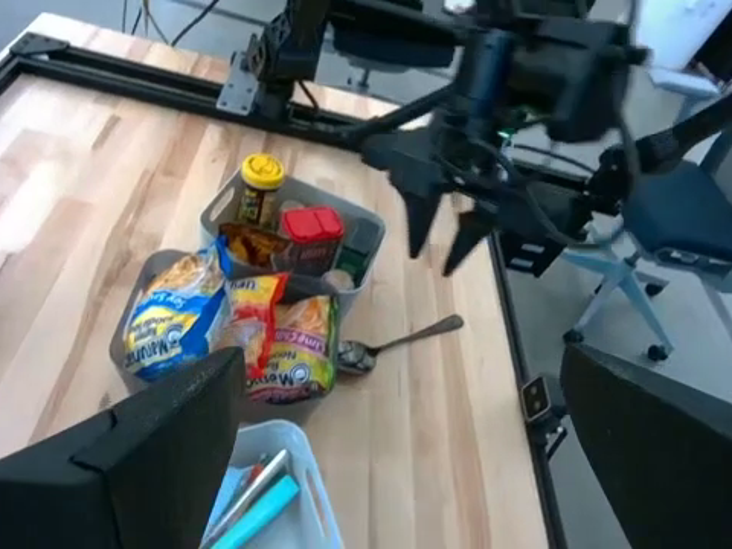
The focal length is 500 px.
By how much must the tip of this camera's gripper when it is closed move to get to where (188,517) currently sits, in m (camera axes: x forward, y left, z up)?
(-0.029, 0.038, -0.020)

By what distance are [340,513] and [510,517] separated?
0.579ft

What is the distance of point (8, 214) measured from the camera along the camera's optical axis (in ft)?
1.820

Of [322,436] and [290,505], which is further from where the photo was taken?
[322,436]

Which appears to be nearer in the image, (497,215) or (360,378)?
(497,215)

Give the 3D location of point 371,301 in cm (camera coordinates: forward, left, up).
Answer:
(62.5, -0.6, -3.4)

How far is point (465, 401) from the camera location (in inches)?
22.45

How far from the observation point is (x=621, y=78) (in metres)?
0.331

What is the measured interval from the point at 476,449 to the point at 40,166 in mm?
625

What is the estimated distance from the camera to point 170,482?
74 mm

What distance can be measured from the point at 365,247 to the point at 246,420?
0.747 feet

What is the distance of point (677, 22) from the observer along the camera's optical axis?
349.4 cm

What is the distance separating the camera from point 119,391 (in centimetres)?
46.7

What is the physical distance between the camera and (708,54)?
3.640 metres

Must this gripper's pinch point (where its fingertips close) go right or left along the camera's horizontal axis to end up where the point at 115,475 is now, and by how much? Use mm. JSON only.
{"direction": "left", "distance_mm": 40}

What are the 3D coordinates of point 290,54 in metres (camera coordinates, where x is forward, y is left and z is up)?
(0.689, 0.106, 0.307)

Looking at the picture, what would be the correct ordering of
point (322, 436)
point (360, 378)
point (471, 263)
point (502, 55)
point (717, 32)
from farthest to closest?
point (717, 32), point (471, 263), point (360, 378), point (322, 436), point (502, 55)

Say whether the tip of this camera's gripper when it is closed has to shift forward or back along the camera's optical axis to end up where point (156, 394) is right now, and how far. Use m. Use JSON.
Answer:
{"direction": "back", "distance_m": 0.030}

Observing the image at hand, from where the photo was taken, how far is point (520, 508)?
50.7 cm

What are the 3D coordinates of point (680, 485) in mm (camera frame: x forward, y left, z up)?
(73, -47, -31)

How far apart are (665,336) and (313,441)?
1872 mm

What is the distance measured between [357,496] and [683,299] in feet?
7.534

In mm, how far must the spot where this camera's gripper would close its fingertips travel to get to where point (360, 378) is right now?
451

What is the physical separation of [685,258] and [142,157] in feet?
5.344

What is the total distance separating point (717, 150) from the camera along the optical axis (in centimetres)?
184.6

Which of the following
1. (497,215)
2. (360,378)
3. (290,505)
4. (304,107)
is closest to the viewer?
(497,215)
